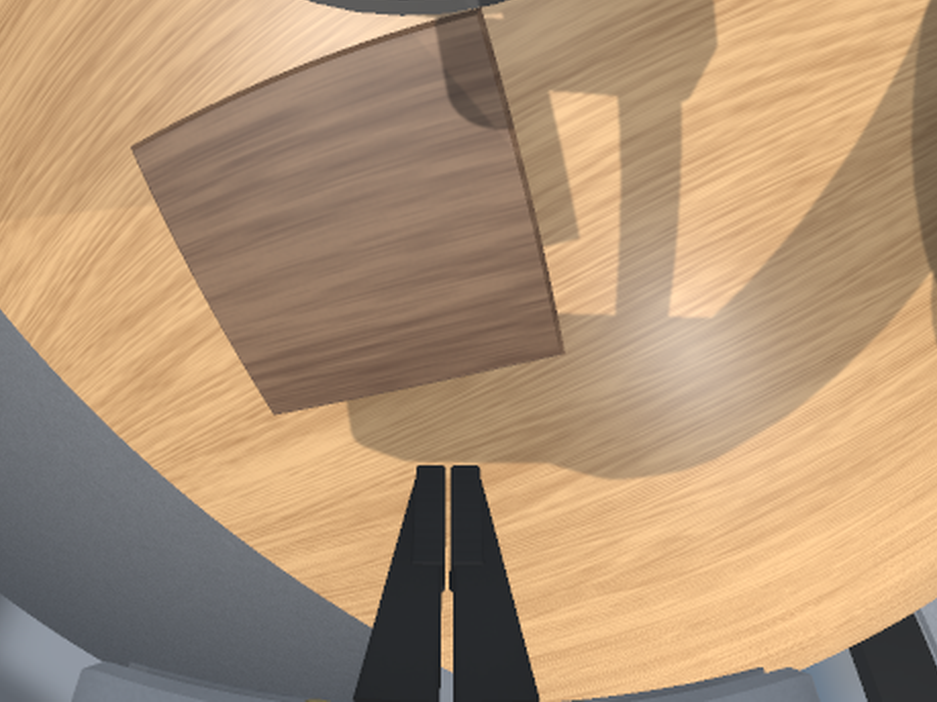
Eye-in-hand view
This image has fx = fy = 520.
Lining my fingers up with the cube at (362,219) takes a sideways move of 1 cm to the left.
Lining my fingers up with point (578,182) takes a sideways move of 3 cm to the right.
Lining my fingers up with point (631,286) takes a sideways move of 5 cm to the right.
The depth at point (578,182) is 12 cm.
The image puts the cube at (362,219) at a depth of 7 cm.
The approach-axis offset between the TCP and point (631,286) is 4 cm.
